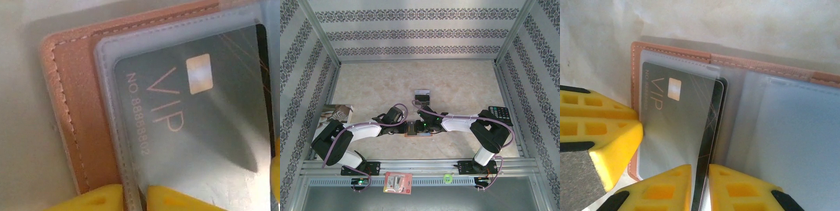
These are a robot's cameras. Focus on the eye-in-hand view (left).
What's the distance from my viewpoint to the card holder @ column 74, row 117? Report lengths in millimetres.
85 millimetres

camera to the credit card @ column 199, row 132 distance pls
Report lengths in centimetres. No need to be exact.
10 centimetres

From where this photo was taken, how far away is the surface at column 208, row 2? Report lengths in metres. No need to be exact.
0.10 metres

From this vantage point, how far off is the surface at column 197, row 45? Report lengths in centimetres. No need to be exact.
10 centimetres

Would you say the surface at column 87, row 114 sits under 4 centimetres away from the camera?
no

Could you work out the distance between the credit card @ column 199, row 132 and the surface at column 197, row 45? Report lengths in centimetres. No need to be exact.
3 centimetres

